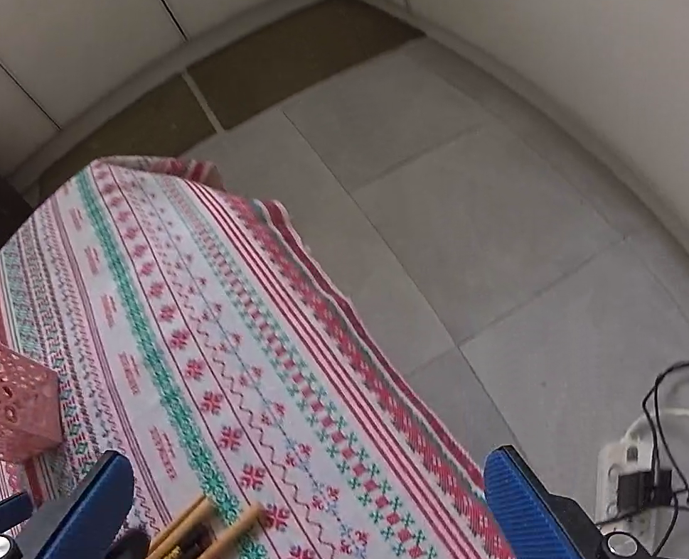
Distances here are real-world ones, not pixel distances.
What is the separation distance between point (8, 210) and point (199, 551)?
100.5 cm

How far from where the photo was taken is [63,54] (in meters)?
0.822

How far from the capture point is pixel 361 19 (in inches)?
38.80

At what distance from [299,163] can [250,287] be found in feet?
1.614

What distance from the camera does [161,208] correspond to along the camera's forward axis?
405 mm

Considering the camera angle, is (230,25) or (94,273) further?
(230,25)

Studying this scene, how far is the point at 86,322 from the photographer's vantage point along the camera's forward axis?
0.342 metres

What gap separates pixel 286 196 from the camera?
2.379ft

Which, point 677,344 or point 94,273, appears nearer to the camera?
point 94,273

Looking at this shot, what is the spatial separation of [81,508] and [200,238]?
300 mm

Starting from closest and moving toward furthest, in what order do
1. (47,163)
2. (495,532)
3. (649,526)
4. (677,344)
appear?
(495,532) → (649,526) → (677,344) → (47,163)

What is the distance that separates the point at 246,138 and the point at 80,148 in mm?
566

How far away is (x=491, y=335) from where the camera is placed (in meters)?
0.529

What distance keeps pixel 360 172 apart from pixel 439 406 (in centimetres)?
39.9

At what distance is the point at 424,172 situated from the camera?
68.3 cm

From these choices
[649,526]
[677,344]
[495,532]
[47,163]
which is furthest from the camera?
[47,163]

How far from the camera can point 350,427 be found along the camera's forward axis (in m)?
0.244

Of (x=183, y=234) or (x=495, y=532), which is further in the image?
(x=183, y=234)

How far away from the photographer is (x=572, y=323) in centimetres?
50.9

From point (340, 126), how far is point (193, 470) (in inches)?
26.51

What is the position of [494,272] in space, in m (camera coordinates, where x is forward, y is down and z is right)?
(0.570, -0.013, 0.203)

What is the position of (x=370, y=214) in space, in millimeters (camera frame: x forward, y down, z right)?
(664, -99, 40)

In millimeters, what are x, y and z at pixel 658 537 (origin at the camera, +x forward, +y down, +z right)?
(333, 270, 364)
